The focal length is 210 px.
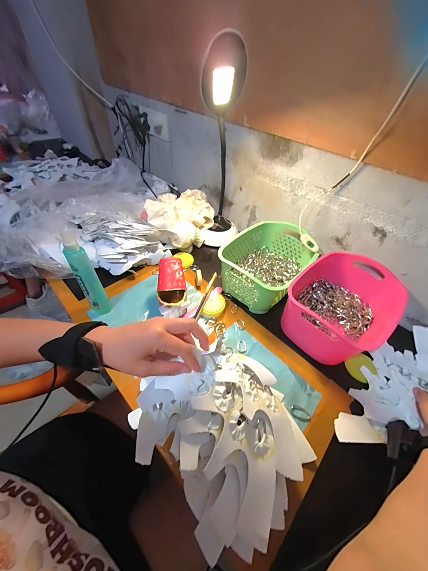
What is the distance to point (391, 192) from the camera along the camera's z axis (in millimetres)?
448

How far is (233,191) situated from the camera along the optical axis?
0.74m

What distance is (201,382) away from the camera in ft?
0.97

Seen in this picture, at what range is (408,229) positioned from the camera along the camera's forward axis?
1.512ft

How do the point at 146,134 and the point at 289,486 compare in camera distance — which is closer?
the point at 289,486

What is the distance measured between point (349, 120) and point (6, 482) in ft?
2.49

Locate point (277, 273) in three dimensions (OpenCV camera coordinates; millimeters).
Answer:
(185, -33, 613)

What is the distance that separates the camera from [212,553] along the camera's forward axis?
0.27 metres

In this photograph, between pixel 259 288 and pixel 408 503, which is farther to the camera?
pixel 259 288

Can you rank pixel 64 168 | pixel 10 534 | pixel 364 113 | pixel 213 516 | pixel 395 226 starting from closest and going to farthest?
pixel 10 534
pixel 213 516
pixel 364 113
pixel 395 226
pixel 64 168

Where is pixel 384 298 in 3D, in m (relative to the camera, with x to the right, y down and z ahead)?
(0.419, 0.031, 0.520)

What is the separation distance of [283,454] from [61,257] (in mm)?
653

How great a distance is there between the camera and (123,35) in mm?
524

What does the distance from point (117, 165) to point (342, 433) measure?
3.172 feet

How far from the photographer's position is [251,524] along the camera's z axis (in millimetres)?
253

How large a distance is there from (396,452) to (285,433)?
0.19 m

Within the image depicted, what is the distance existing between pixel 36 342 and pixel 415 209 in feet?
2.32

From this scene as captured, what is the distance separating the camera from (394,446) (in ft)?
1.11

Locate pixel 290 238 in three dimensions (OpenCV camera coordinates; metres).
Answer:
(0.232, -0.143, 0.640)

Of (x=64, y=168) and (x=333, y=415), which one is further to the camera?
(x=64, y=168)

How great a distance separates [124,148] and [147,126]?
21.8 cm

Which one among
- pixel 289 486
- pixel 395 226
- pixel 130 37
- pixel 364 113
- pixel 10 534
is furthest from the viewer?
pixel 130 37

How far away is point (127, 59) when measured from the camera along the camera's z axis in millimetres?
655
